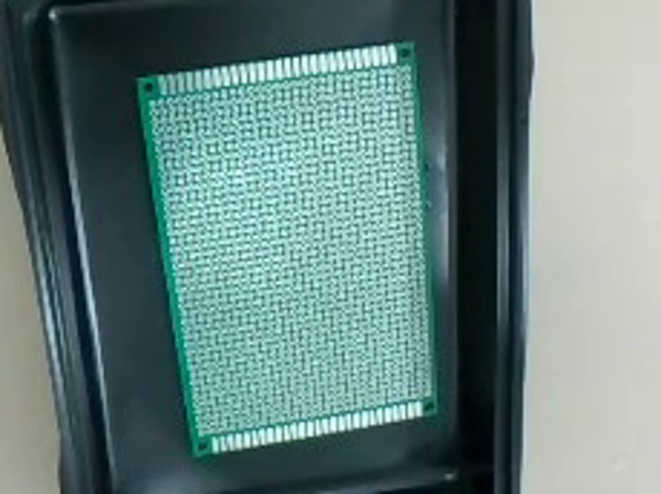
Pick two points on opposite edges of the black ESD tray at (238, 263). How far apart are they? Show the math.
Real span ≈ 13.1 cm
Edge pixels: (37, 286), (523, 232)
Span in pixels = √((523 - 37)² + (286 - 232)²) = 489 px
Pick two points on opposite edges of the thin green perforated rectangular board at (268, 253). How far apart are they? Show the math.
Real span ≈ 7.8 cm
Edge pixels: (164, 268), (426, 232)
Span in pixels = √((426 - 164)² + (268 - 232)²) = 264 px
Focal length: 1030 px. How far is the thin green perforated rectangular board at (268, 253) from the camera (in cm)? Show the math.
Distance = focal length · real span / span in pixels = 1030 · 7.8 / 264 = 30.4 cm
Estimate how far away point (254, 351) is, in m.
0.309
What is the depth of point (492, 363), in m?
0.291
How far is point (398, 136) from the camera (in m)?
0.292
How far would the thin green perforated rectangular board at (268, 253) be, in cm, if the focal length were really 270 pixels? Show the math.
Distance = focal length · real span / span in pixels = 270 · 7.8 / 264 = 8.0 cm
